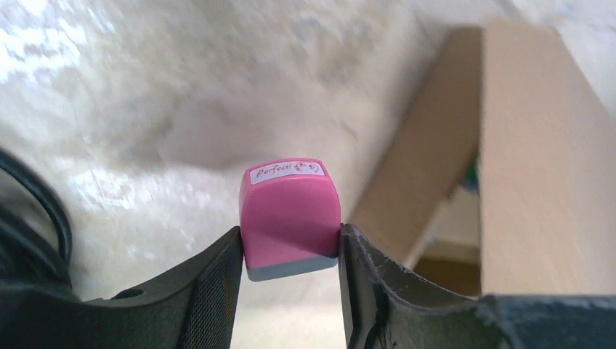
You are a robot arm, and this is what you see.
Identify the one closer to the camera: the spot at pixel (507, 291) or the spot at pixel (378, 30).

the spot at pixel (507, 291)

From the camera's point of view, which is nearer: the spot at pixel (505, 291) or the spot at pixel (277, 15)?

the spot at pixel (505, 291)

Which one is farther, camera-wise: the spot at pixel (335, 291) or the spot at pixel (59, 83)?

the spot at pixel (335, 291)

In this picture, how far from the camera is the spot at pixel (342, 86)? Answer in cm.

18.7cm

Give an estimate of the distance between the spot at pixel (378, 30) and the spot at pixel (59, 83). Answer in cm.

15.9cm

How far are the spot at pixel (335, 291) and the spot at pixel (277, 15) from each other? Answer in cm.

22.3cm

